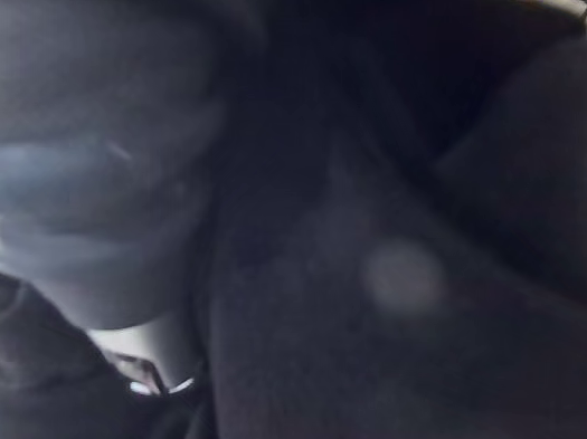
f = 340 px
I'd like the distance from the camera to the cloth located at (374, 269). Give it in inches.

roughly 2.3 inches

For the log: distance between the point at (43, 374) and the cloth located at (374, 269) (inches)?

roughly 3.2 inches

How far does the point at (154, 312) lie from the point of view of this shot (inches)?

roughly 2.5 inches

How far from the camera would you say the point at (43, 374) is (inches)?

roughly 3.1 inches

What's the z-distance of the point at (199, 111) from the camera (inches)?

roughly 2.0 inches

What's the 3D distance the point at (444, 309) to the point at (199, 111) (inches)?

roughly 2.0 inches

